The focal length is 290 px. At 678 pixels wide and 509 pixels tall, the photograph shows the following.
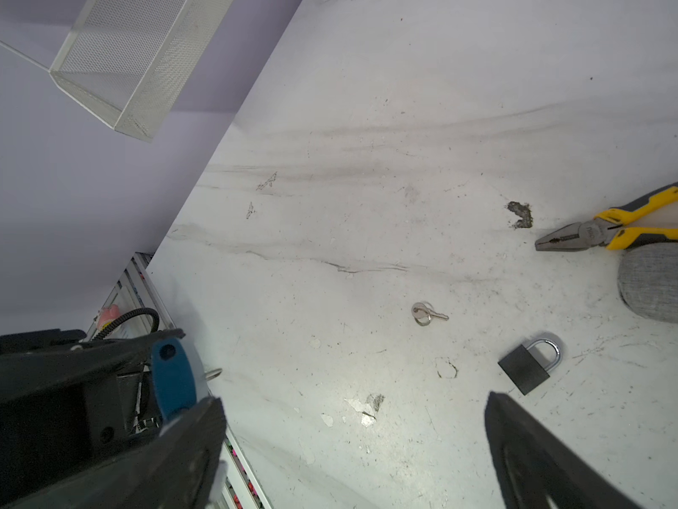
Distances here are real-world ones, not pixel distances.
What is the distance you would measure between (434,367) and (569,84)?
1.036ft

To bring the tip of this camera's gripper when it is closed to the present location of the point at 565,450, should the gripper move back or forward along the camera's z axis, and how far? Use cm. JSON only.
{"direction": "back", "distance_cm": 2.9}

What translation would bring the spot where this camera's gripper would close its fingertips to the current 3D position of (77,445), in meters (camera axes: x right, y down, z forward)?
(-0.142, 0.047, 0.065)

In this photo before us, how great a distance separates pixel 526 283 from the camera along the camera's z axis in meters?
0.275

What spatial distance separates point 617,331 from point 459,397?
0.147m

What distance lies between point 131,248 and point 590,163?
2.551 feet

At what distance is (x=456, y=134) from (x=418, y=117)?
0.191ft

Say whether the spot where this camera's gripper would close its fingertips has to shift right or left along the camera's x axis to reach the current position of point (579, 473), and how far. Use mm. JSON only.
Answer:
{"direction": "right", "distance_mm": 49}

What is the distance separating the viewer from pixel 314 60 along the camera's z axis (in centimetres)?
48.5

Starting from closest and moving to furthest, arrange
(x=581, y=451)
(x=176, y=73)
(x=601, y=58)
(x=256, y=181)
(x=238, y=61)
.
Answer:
(x=581, y=451) < (x=601, y=58) < (x=176, y=73) < (x=256, y=181) < (x=238, y=61)

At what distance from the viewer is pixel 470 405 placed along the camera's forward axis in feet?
0.918

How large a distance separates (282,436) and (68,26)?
1.909ft

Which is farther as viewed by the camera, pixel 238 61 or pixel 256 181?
pixel 238 61

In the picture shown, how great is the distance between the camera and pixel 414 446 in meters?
0.297

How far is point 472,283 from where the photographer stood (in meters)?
0.299

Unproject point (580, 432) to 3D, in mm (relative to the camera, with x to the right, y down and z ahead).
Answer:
(205, 141, 237)

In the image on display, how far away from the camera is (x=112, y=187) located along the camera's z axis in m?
0.538

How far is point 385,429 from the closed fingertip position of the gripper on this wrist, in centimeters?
26.0

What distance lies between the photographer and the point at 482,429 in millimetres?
271

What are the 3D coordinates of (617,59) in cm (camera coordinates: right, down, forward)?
(28.1, -18.5, 27.1)

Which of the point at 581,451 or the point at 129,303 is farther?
the point at 129,303

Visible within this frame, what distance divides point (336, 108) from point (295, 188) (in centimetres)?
13.3

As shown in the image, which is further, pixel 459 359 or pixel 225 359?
pixel 225 359

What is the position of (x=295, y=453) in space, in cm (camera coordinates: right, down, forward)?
(-5.3, 22.9, 36.2)

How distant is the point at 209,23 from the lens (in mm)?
388

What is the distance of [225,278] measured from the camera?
485 mm

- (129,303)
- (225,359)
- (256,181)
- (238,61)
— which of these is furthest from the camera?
(129,303)
